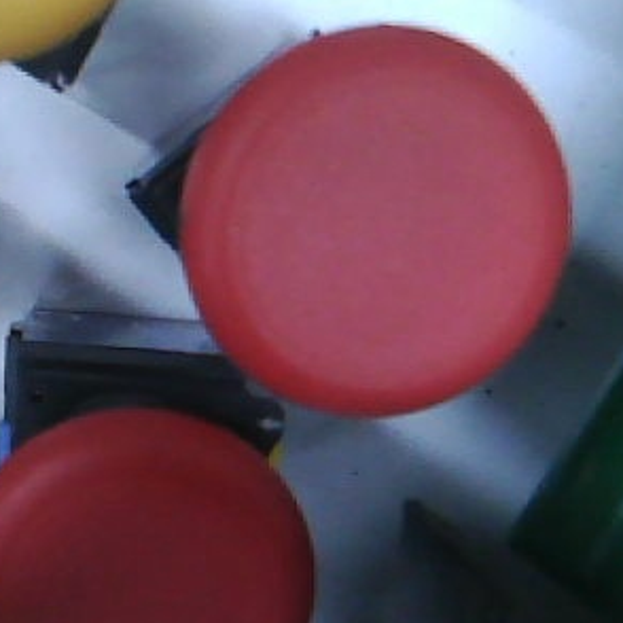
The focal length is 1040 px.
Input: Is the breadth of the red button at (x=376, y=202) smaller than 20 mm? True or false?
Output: false
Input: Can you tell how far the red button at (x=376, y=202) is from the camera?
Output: ~99 mm
